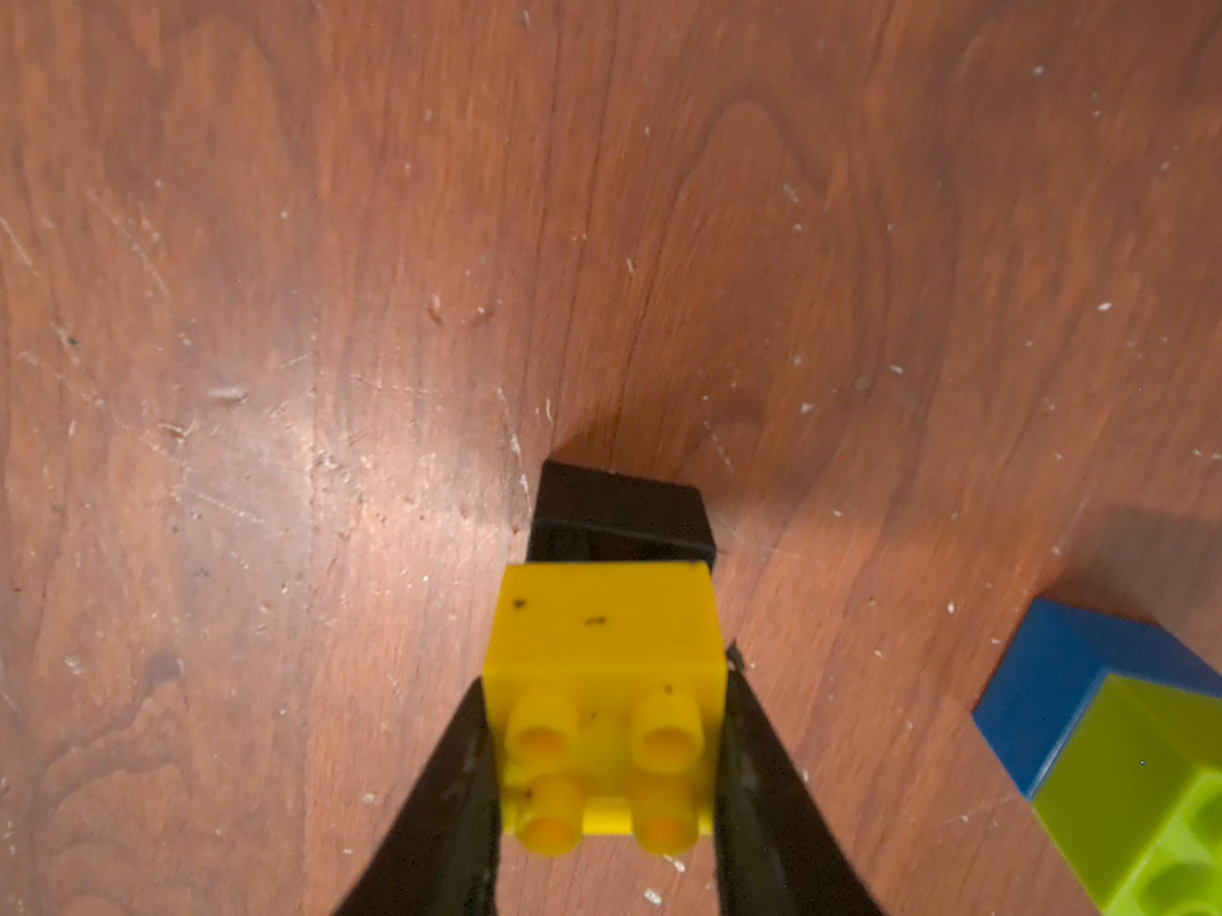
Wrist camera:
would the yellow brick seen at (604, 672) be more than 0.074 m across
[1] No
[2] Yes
1
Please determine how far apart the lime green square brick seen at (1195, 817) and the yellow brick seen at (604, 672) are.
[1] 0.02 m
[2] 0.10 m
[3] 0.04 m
2
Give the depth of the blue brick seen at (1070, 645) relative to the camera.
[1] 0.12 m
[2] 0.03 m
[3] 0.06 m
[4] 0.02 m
1
